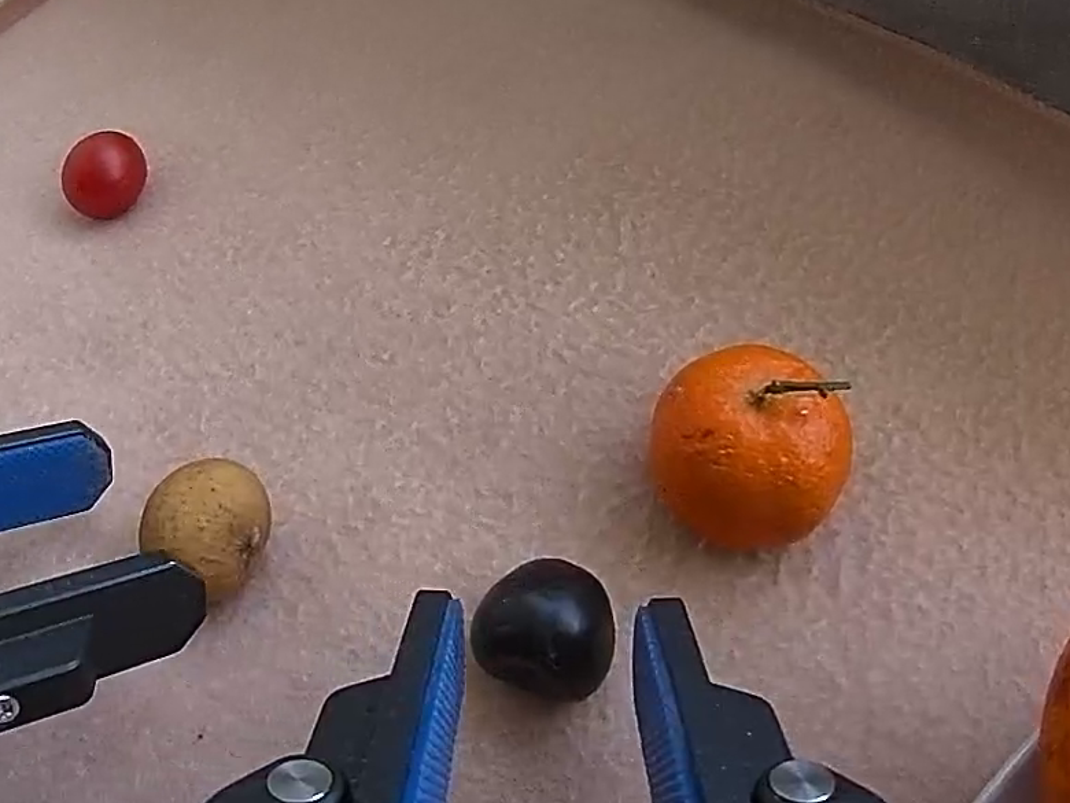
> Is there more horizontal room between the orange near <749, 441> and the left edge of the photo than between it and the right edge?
yes
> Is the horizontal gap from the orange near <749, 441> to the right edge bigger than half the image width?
no
